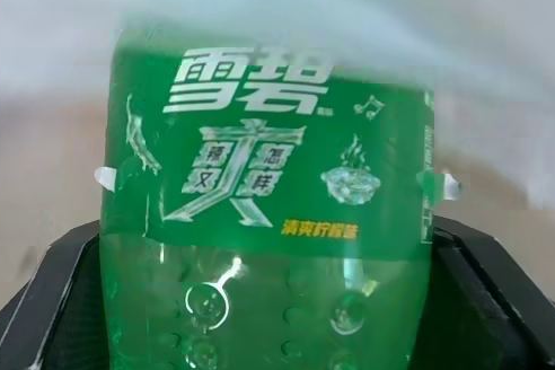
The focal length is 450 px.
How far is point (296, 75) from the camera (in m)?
0.07
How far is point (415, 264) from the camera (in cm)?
6.8
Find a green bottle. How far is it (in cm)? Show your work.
Position in the image: (269, 211)
Endpoints: (102, 244), (429, 255)
Size in the image = sqrt((429 - 102)**2 + (255 - 244)**2) = 327 px
Physical size ~ 5.1 cm
Depth = focal length * physical size / size in the image = 450 * 5.1 / 327 = 7.0 cm
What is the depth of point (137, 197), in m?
0.07
